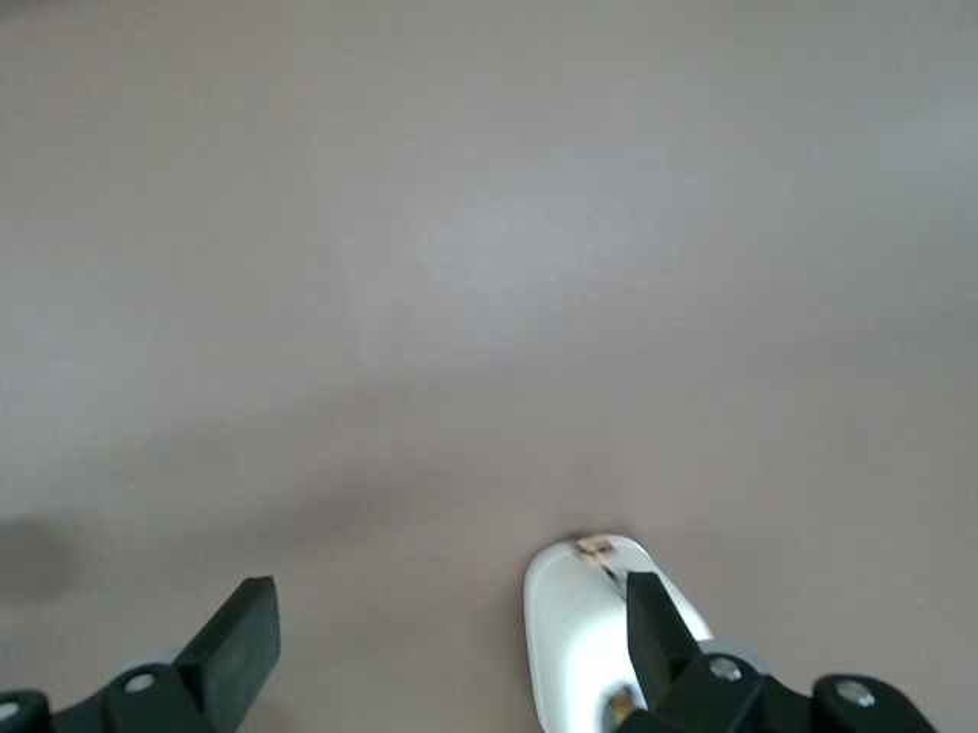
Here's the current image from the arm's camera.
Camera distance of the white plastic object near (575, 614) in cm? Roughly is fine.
The white plastic object near (575, 614) sits about 50 cm away.
